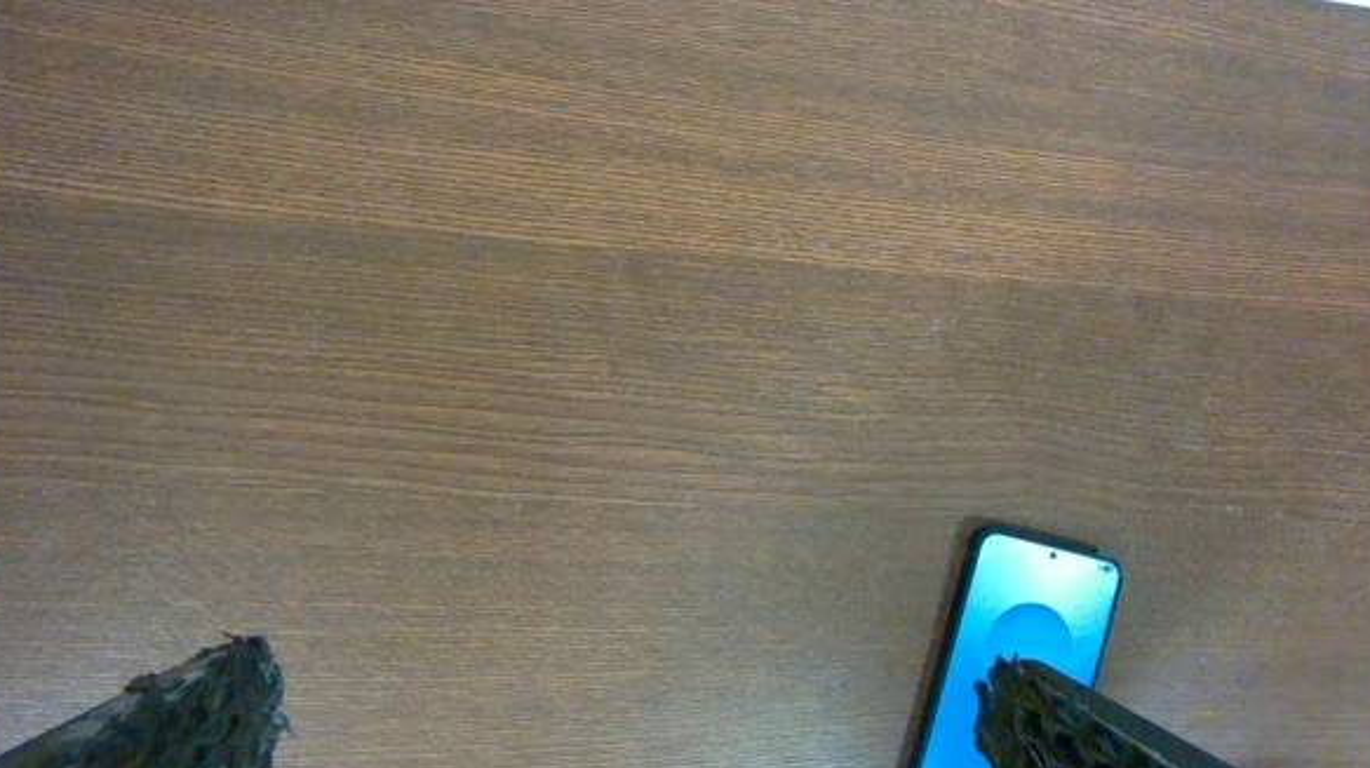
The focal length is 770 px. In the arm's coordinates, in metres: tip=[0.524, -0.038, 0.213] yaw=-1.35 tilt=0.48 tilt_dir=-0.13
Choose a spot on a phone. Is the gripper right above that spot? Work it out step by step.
Phone: pixel (1037, 583)
Where the gripper would land: (546, 503)
Offset right in the picture ~ 0.220 m
Offset up in the picture ~ -0.038 m
Picture right, in the arm's axes = (cos(yaw), sin(yaw)) = (cos(-1.35), sin(-1.35)) = (0.219, -0.976)
Picture up, in the arm's axes = (-sin(yaw), cos(yaw)) = (0.976, 0.219)
Move = offset right * picture right + offset up * picture up = 0.220 * (0.219, -0.976) + (-0.038) * (0.976, 0.219) = (0.011, -0.223) m
New position = tip + move = (0.524, -0.038) + (0.011, -0.223) = (0.535, -0.261) m
Length of the move = sqrt(0.011**2 + (-0.223)**2) = 0.223 m
Lined up (within 0.02 m)? 0.223 >= 0.02, so no
